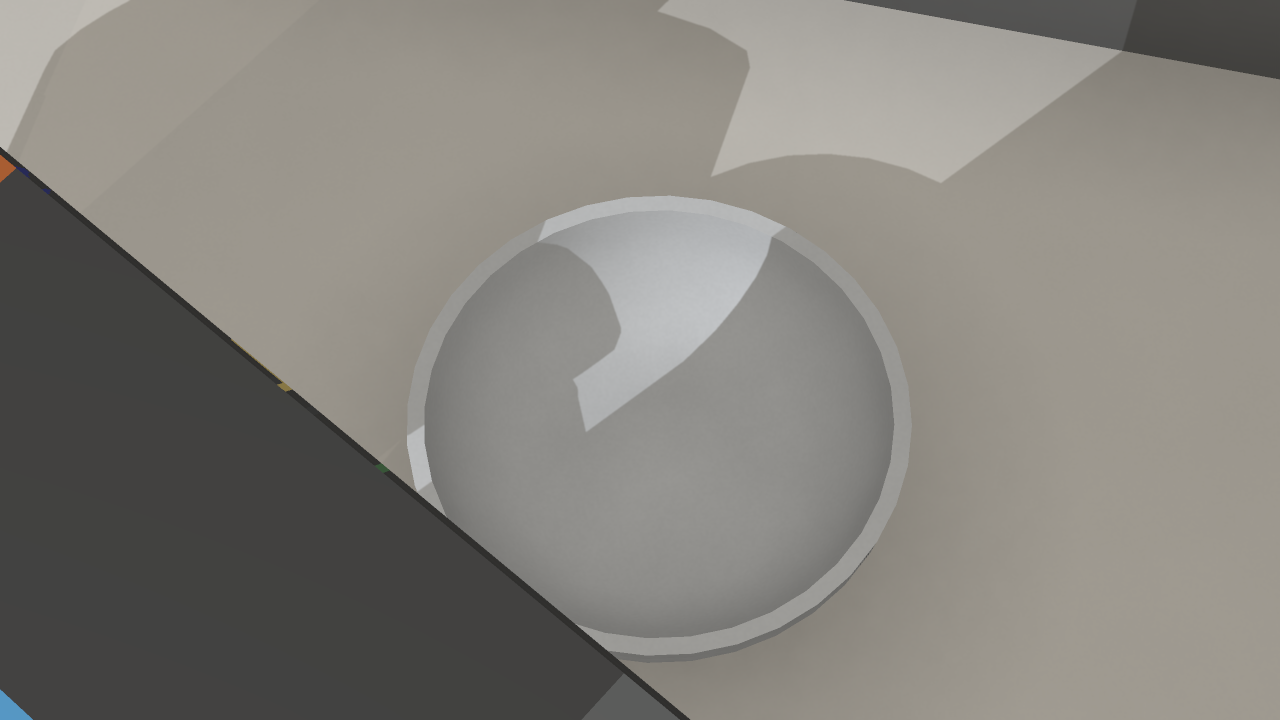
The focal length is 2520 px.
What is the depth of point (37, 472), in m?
0.227
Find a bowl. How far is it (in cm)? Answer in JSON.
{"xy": [664, 422], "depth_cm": 45.8}
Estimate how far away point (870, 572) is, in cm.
44.9
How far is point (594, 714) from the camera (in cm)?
21.6
